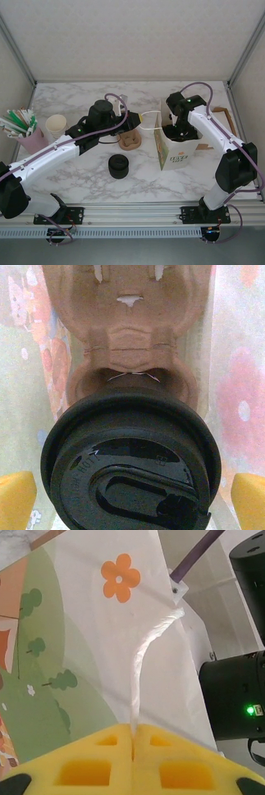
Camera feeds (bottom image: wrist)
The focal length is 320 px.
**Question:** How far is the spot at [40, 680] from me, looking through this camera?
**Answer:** about 0.222 m

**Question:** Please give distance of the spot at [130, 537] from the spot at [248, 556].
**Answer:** about 0.058 m

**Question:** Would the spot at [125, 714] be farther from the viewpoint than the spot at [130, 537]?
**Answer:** yes

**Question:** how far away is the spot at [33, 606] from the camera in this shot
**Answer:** about 0.201 m

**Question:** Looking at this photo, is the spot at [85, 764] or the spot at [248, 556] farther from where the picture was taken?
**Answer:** the spot at [248, 556]

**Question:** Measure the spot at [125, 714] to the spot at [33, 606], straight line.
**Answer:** about 0.089 m

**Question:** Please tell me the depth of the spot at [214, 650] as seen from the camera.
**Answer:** about 0.286 m

